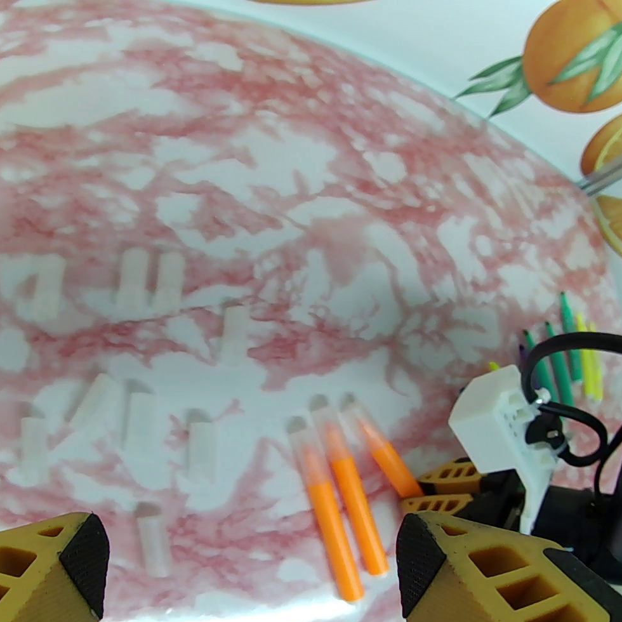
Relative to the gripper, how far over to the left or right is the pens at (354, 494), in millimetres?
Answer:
77 millimetres to the right
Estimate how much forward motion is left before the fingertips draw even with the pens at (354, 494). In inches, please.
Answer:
about 4.5 inches
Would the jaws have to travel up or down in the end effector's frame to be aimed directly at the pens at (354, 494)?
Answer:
down
